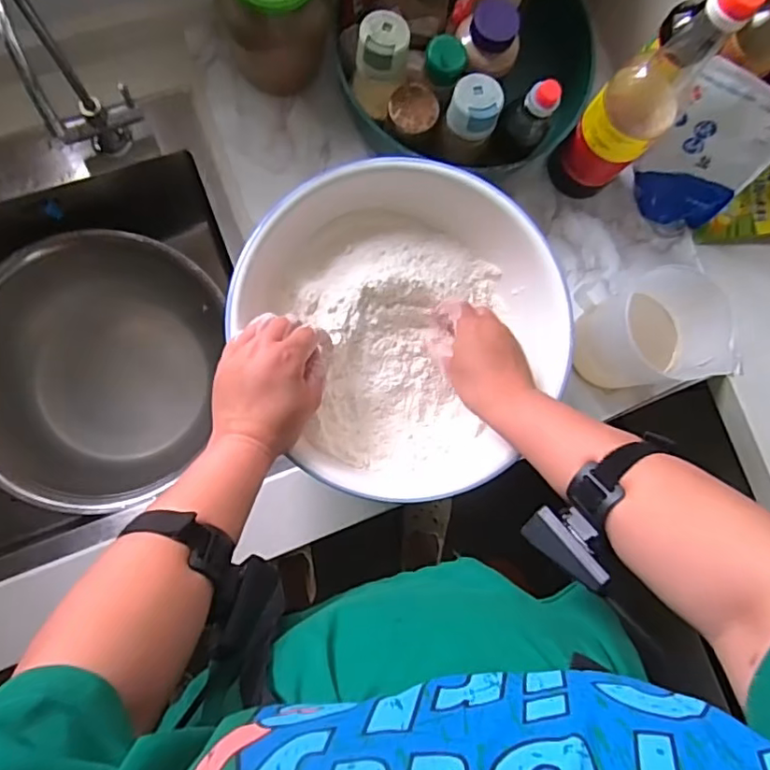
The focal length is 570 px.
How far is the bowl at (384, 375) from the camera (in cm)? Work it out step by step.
Endpoints: (225, 330), (572, 330)
Real size ≈ 35.4 cm
Apparent size = 572 - 225 = 347 px
Distance from the camera = focal length * real size / apparent size = 570 * 35.4 / 347 = 58.1 cm
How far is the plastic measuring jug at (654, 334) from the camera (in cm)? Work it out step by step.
Endpoints: (574, 329), (734, 329)
Real size ≈ 17.1 cm
Apparent size = 734 - 574 = 160 px
Distance from the camera = focal length * real size / apparent size = 570 * 17.1 / 160 = 60.9 cm
